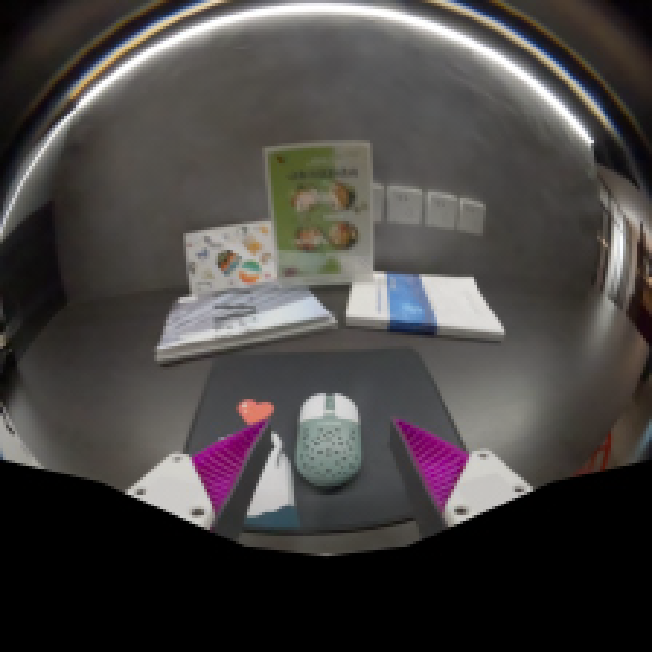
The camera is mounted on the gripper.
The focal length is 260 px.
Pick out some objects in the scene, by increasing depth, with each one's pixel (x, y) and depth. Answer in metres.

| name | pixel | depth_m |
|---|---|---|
| green and white computer mouse | [327, 452] | 0.192 |
| black mouse pad | [388, 385] | 0.309 |
| gray magazine | [193, 327] | 0.404 |
| white book with blue band | [426, 304] | 0.459 |
| white wall socket | [403, 205] | 0.544 |
| white card with stickers | [234, 254] | 0.545 |
| white wall socket | [440, 211] | 0.552 |
| white wall socket | [472, 213] | 0.554 |

